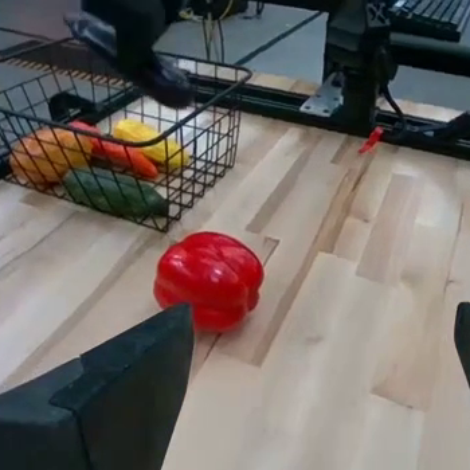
**Question:** For the next grasp on the pepper at pixel [210, 267], shift left or shift right?
(a) right
(b) left
**Answer:** b

**Question:** Report the distance the pepper at pixel [210, 267] lies ahead of the fingertips along the gripper's heading.
(a) 468 mm
(b) 218 mm
(c) 2171 mm
(d) 1008 mm
**Answer:** b

